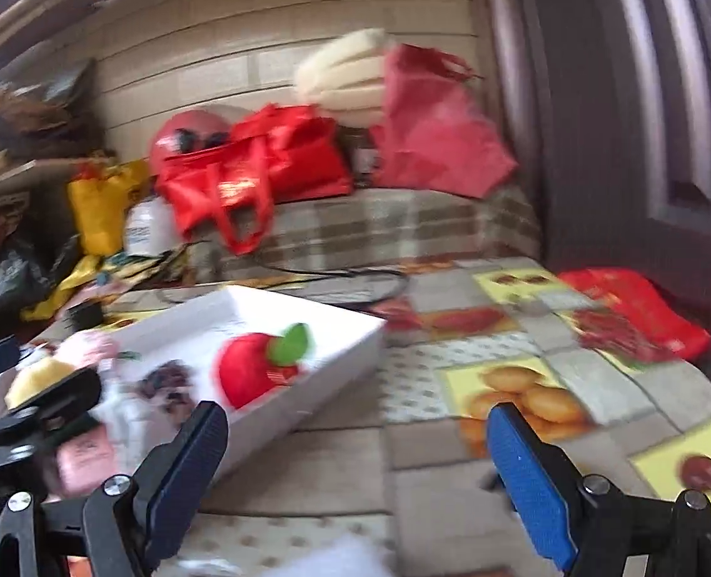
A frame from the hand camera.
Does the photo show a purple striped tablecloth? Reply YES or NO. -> NO.
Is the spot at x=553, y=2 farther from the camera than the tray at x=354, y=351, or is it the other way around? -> The spot at x=553, y=2.
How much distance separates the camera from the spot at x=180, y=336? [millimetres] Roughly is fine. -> 440 millimetres.
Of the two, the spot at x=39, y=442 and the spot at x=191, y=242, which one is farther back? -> The spot at x=191, y=242.
